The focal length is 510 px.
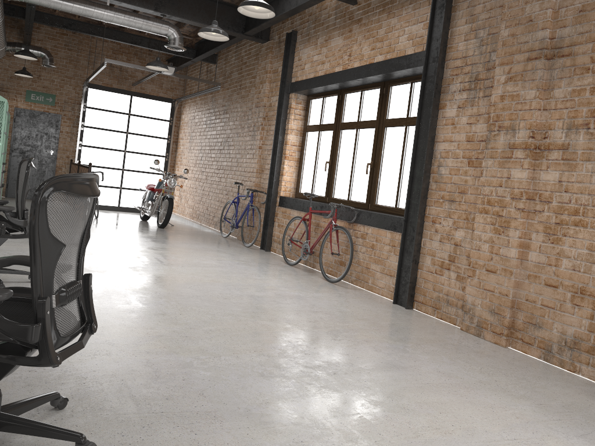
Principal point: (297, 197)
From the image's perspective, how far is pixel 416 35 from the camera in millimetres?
5691

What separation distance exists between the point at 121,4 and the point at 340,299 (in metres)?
5.76

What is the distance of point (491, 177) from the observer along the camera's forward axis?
4.56m

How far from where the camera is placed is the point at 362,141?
6.84 meters

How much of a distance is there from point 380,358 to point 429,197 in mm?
2149

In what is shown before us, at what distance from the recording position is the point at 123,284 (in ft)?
15.9

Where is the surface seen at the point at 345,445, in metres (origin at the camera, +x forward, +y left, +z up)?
(2.31, -0.22, -1.12)

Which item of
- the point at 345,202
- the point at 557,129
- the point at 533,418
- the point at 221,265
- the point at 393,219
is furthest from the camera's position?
the point at 345,202

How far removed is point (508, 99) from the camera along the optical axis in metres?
4.46

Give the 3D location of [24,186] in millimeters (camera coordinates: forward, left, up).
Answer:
(4189, 2221, 83)

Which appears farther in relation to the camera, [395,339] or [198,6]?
[198,6]

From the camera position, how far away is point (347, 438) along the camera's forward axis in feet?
7.80

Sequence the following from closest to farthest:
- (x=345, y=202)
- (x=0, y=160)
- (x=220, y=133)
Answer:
1. (x=345, y=202)
2. (x=0, y=160)
3. (x=220, y=133)

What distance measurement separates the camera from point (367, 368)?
11.0 ft

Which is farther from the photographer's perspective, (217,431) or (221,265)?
(221,265)

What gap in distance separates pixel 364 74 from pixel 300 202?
6.97 ft

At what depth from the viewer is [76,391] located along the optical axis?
2.52 metres

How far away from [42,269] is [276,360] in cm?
187

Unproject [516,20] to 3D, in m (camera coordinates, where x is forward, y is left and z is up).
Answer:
(4.46, -1.90, 1.54)

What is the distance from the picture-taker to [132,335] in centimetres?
344

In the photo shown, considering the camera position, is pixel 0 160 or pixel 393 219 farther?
pixel 0 160

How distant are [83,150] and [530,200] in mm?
11177

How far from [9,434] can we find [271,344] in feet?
6.01
